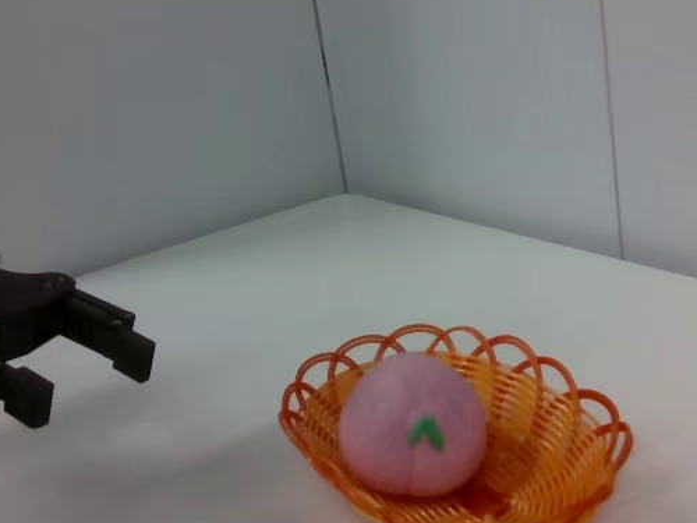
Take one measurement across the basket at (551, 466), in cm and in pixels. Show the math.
Physical size ≈ 15.5 cm
Opposite edges: (285, 430), (630, 430)
Size in pixels = 630 - 285 = 345 px
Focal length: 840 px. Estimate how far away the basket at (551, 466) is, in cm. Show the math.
Distance from the camera = focal length * physical size / size in pixels = 840 * 15.5 / 345 = 37.7 cm
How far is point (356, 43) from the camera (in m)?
0.880
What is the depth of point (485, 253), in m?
0.686
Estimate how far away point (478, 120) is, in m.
0.739
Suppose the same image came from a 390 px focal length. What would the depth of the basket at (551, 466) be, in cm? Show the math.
Distance from the camera = focal length * physical size / size in pixels = 390 * 15.5 / 345 = 17.5 cm
